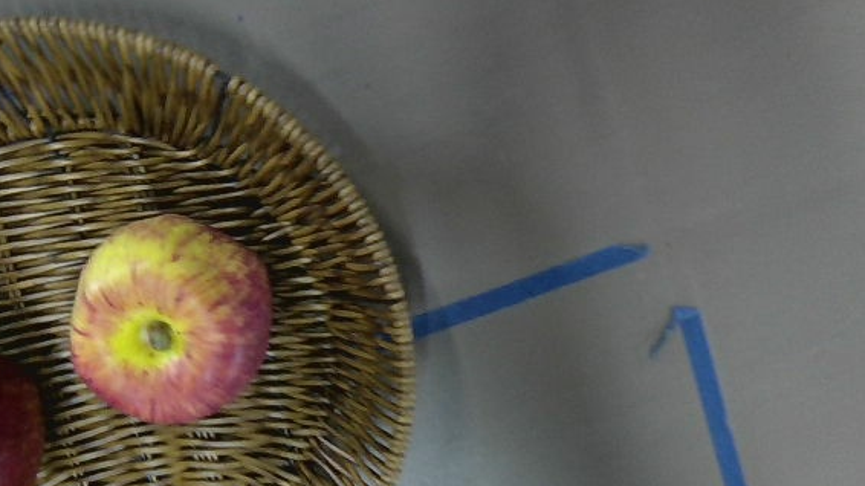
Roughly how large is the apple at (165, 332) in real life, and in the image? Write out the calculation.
Real size ≈ 7.5 cm
Edges: (132, 414), (209, 228)
Size in the image = √((209 - 132)² + (414 - 228)²) = 201 px
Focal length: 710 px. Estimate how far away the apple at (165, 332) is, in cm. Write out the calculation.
Depth = focal length · real size / size in the image = 710 · 7.5 / 201 = 26.5 cm
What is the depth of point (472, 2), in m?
0.296
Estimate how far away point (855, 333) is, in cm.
34.4
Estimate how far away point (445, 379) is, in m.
0.338
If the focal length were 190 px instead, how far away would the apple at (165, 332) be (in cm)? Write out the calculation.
Depth = focal length · real size / size in the image = 190 · 7.5 / 201 = 7.1 cm
